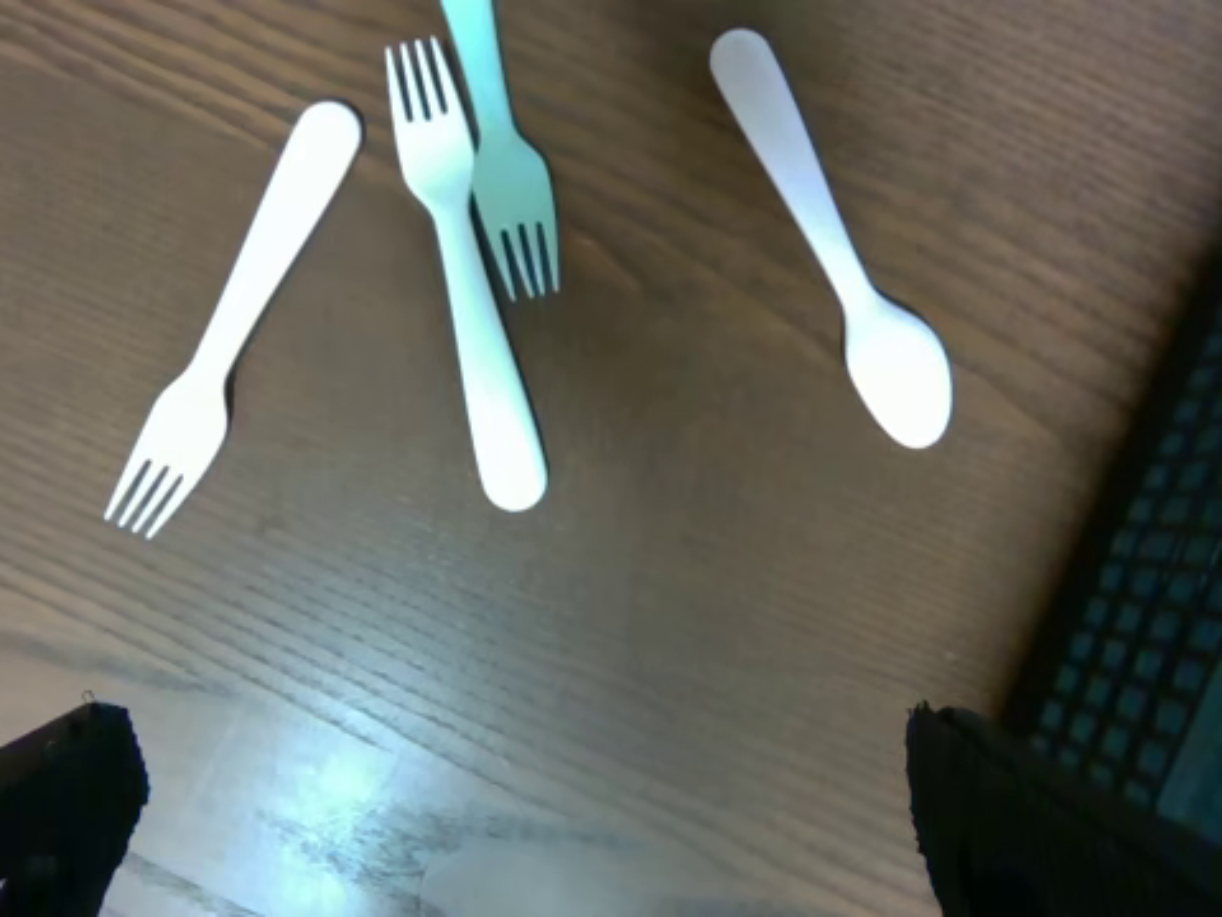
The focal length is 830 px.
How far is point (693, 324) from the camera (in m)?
0.290
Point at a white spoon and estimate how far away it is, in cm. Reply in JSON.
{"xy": [892, 345], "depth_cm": 28.6}
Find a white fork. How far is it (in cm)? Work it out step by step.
Location: (179, 444)
Opposite edges: (134, 530), (348, 107)
Size in pixels = sqrt((348 - 134)^2 + (530 - 107)^2) = 474 px
Real size: about 16.4 cm
Depth = focal length * real size / size in pixels = 830 * 16.4 / 474 = 28.7 cm
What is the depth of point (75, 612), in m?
0.285
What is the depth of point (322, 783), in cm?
28.6
